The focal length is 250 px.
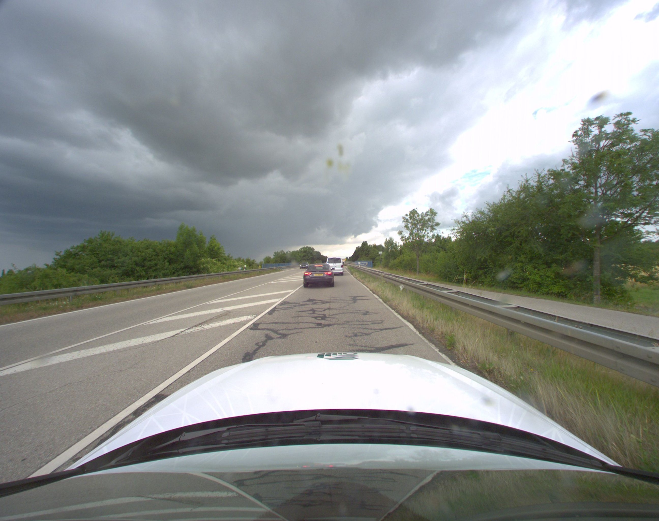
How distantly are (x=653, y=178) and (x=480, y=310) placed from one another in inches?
325

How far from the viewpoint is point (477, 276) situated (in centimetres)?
1471

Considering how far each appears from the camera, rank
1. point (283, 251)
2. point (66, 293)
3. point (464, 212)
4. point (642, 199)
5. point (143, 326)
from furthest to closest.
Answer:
point (283, 251)
point (464, 212)
point (66, 293)
point (642, 199)
point (143, 326)

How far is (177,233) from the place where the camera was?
2227cm

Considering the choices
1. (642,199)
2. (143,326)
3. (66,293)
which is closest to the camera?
(143,326)

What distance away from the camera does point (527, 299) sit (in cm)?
867

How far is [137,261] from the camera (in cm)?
1843

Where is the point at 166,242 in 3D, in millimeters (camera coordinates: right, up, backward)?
(-15043, 1477, -22109)

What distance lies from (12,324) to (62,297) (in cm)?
219

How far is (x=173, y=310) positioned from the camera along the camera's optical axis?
26.9ft

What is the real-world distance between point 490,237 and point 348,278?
1116 cm

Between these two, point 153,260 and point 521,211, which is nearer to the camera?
point 521,211

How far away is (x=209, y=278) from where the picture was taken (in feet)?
63.7

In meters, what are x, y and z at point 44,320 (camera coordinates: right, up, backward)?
(-8.31, -1.74, -7.07)

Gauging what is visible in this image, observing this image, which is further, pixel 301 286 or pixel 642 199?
pixel 301 286

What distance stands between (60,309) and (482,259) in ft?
55.3

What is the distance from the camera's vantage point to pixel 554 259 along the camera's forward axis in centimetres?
1035

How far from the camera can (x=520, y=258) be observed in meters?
11.0

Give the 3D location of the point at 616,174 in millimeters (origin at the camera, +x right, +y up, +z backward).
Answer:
(8807, 2591, -7697)

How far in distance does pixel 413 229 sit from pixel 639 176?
15408 millimetres

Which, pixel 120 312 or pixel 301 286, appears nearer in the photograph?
pixel 120 312

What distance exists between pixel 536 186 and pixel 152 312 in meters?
13.7

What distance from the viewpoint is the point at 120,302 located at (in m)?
10.2
